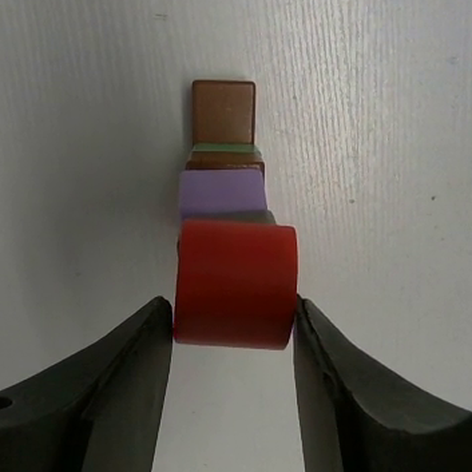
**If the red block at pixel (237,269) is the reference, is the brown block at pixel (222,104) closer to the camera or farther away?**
Farther

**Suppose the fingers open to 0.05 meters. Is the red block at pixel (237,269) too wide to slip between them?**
No

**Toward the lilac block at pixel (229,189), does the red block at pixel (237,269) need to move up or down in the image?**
Up

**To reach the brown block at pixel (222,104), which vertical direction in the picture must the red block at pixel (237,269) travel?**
Up

